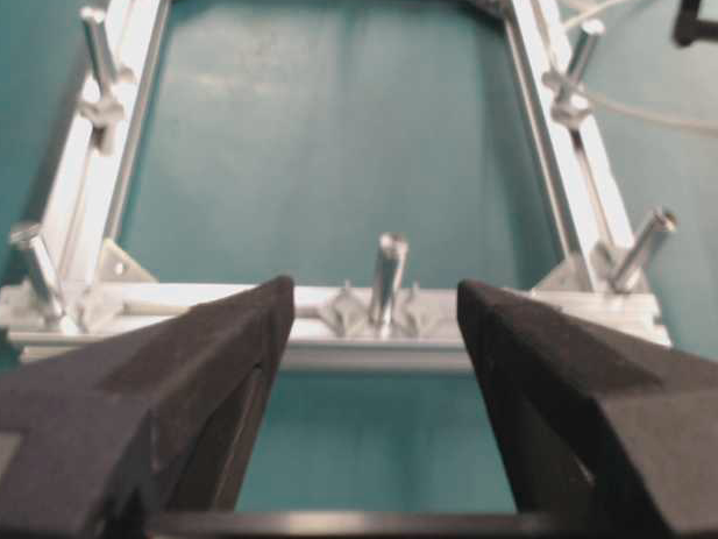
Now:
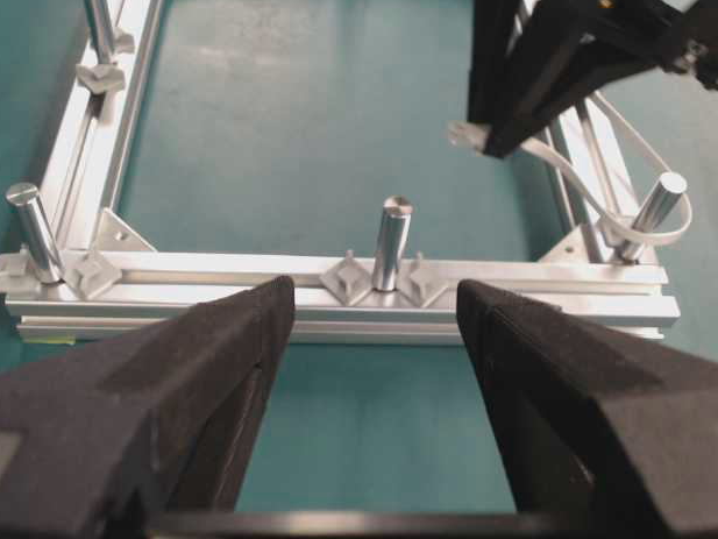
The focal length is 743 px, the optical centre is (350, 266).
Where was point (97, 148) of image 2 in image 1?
[98, 179]
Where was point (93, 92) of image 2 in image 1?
[95, 125]
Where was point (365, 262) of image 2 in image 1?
[362, 293]
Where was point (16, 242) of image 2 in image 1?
[19, 276]
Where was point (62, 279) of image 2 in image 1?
[64, 312]
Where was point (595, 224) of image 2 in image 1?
[588, 253]
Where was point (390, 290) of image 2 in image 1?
[386, 321]
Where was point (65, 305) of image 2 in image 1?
[67, 336]
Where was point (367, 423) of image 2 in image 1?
[363, 452]
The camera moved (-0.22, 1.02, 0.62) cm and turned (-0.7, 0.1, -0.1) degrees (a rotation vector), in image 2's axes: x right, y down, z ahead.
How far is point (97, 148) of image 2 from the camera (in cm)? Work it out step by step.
Match in image 1: (98, 179)
Lens distortion: small
Without the rotation = (98, 179) rotated by (0.7, -0.1, 0.1) degrees = (96, 169)
Shift in y = 169 − 148 = 21 px
Pixels from centre = 169 − 266 = -97 px
Depth = (focal length × move down − pixels from centre × move ahead) / shift = (743 × 1.02 − (-97) × 0.62) / 21 = (757.86 − (-60.14)) / 21 = 818 / 21 = 39.0 cm
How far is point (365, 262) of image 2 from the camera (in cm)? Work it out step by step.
Match in image 1: (362, 293)
Lens distortion: small
Without the rotation = (362, 293) rotated by (0.7, -0.1, 0.1) degrees = (361, 284)
Shift in y = 284 − 262 = 22 px
Pixels from centre = 284 − 266 = 18 px
Depth = (focal length × move down − pixels from centre × move ahead) / shift = (743 × 1.02 − 18 × 0.62) / 22 = (757.86 − 11.16) / 22 = 746.7 / 22 = 33.9 cm
